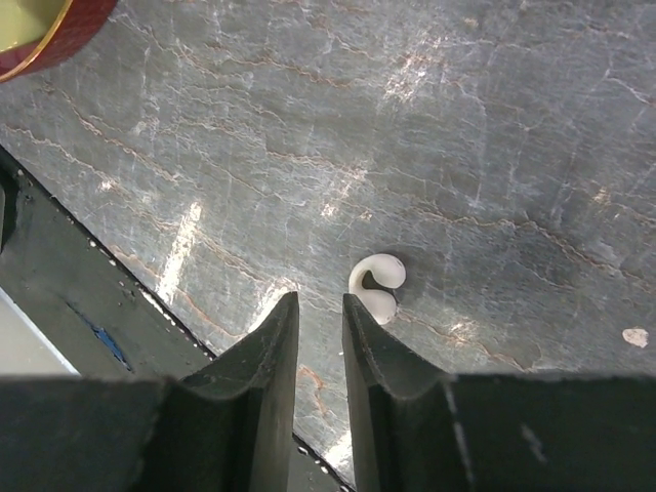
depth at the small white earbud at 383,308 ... 157 mm
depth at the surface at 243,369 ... 80 mm
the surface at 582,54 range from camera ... 112 mm
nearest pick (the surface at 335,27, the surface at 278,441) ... the surface at 278,441
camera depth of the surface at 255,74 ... 162 mm
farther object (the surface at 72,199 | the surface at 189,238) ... the surface at 72,199
